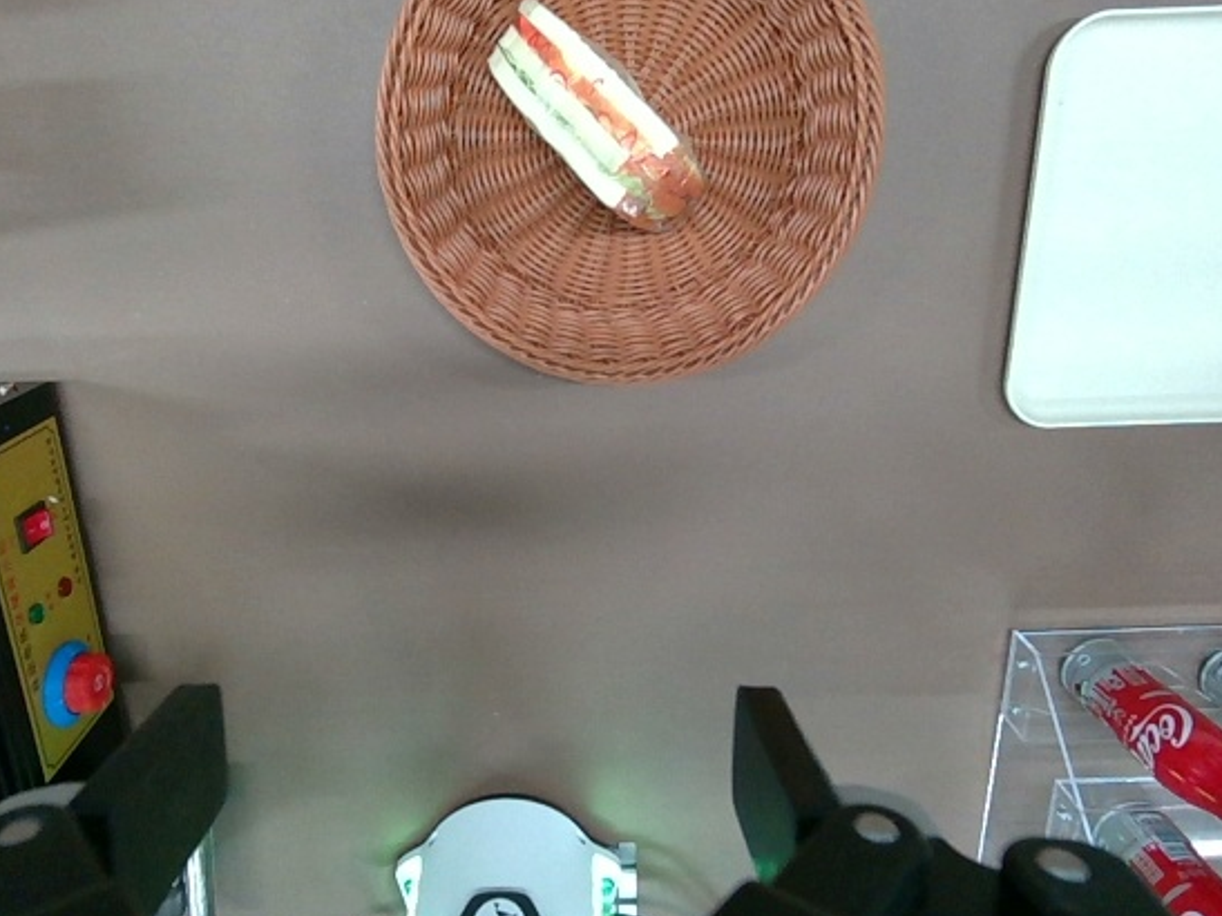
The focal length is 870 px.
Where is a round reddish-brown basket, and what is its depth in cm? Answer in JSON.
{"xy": [503, 253], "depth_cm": 56.5}
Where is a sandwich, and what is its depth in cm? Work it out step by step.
Pixel: (595, 112)
Endpoints: (554, 149), (629, 82)
Span in pixels = √((629 − 554)² + (149 − 82)²) = 101 px
True span ≈ 5.1 cm
Distance = focal length × true span / span in pixels = 870 × 5.1 / 101 = 43.9 cm
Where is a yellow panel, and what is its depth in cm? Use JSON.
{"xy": [43, 604], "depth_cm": 58.4}
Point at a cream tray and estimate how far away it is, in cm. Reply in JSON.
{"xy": [1147, 213], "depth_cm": 56.4}
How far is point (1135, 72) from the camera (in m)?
0.54
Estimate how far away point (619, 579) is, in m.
0.65
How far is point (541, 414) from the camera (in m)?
0.61
